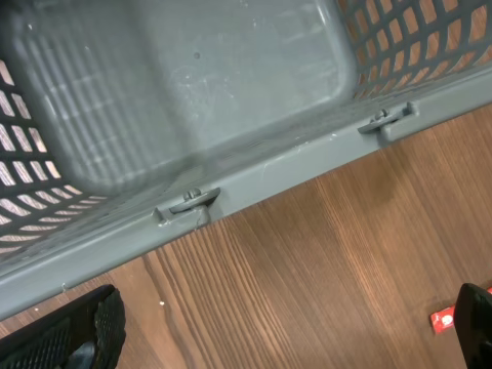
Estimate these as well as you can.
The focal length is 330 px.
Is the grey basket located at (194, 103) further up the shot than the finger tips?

yes

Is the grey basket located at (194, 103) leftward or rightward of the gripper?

left

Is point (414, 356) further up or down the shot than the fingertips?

down

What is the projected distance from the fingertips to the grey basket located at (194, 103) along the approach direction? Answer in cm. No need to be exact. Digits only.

32

